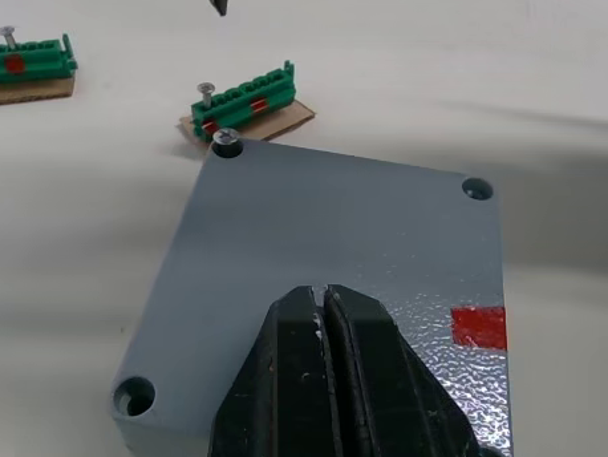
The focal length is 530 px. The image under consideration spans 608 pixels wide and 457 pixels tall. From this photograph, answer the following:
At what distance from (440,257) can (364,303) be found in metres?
0.034

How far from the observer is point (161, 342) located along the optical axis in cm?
9.5

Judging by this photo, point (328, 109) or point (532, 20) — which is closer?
point (328, 109)

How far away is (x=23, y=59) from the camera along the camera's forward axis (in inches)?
8.50

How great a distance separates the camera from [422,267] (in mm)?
115

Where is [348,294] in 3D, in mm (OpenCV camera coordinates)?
(8, 12, 96)

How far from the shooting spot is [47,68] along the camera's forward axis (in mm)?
220

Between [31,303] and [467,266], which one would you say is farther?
[31,303]

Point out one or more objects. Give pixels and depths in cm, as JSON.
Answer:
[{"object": "flat grey lid", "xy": [336, 227], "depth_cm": 12.0}]

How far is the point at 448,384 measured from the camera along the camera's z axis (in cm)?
9.5

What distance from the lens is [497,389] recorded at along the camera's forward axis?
0.316ft

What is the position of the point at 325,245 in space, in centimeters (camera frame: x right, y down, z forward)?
(0.5, 0.4, 11.7)

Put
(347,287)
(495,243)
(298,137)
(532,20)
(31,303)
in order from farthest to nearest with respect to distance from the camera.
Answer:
1. (532,20)
2. (298,137)
3. (31,303)
4. (495,243)
5. (347,287)

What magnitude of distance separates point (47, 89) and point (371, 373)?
0.210m

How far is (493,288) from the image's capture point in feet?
0.374

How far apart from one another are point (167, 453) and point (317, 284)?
0.145ft

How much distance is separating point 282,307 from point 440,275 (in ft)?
0.137

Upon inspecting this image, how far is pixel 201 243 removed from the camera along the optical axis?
114mm
